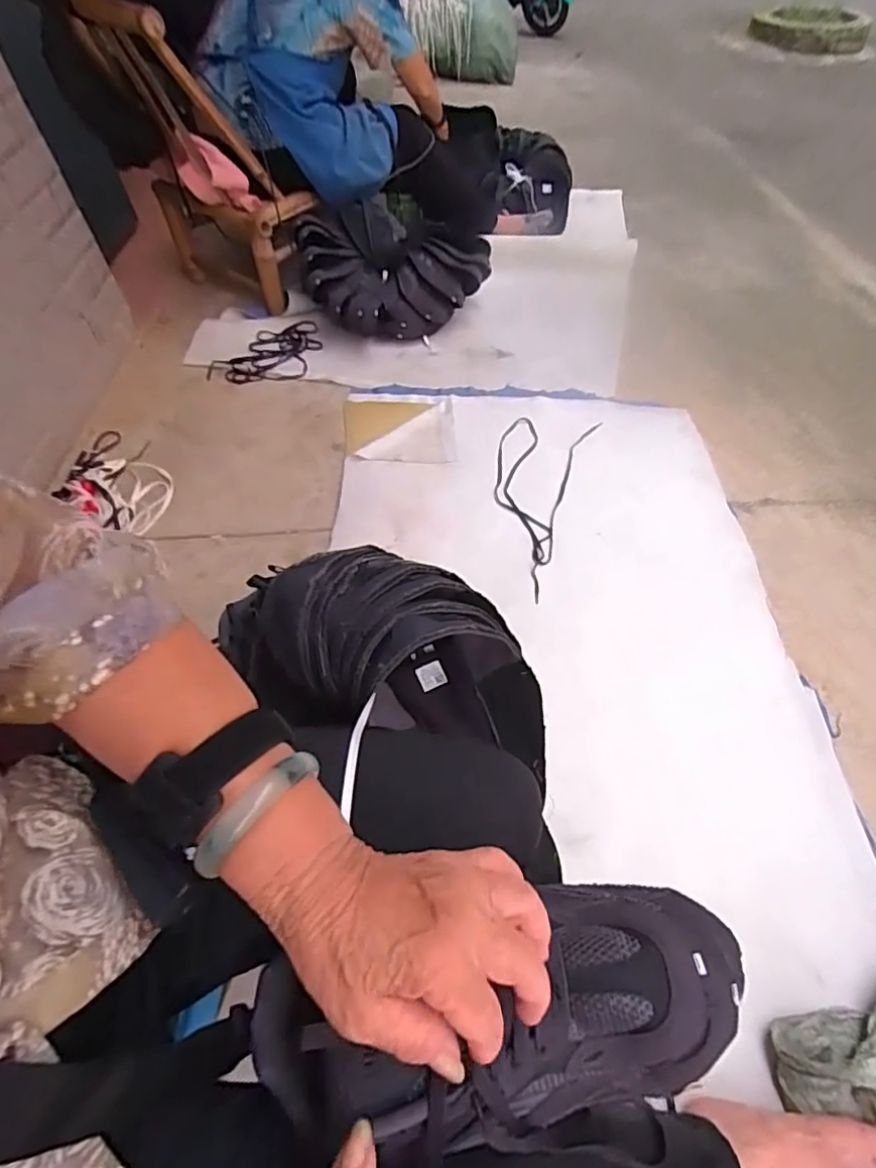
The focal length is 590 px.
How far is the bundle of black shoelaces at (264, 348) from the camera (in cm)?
135.3
